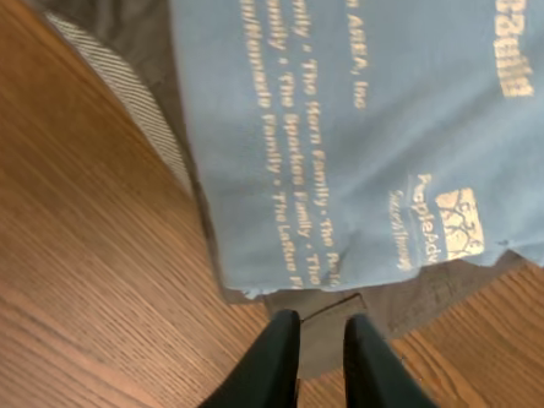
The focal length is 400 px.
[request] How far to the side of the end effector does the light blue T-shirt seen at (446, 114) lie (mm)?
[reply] 47 millimetres to the right
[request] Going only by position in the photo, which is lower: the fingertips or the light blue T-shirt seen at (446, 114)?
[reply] the fingertips
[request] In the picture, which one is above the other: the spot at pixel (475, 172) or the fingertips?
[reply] the spot at pixel (475, 172)
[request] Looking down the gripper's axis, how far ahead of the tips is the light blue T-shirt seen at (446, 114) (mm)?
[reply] 78 millimetres
